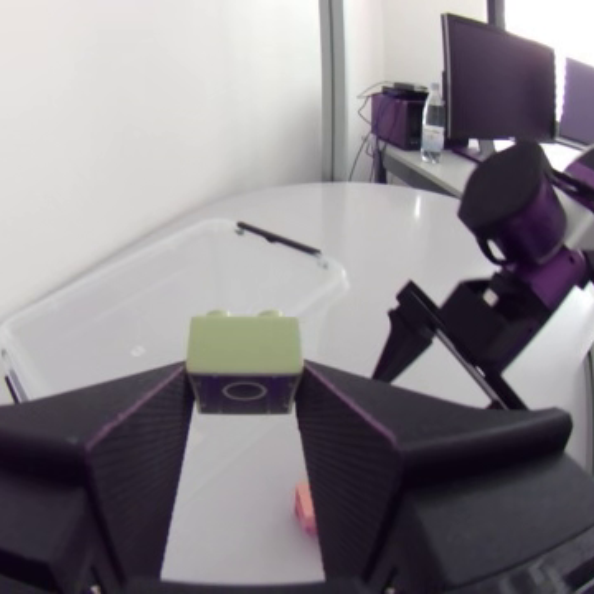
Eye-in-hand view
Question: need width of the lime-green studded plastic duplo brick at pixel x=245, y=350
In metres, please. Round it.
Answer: 0.03 metres

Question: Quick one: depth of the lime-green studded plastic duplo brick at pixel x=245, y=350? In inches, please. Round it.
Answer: 4 inches

